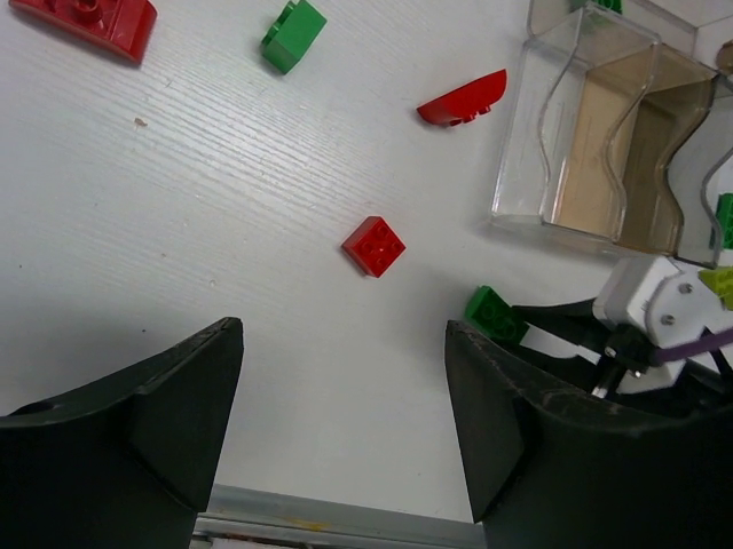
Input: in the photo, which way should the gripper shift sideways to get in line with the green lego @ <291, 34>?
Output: left
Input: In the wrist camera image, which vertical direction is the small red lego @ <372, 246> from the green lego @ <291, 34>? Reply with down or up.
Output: down
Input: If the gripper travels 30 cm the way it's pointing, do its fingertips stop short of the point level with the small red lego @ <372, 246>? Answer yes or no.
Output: no
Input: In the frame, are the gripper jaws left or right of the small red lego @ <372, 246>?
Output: left
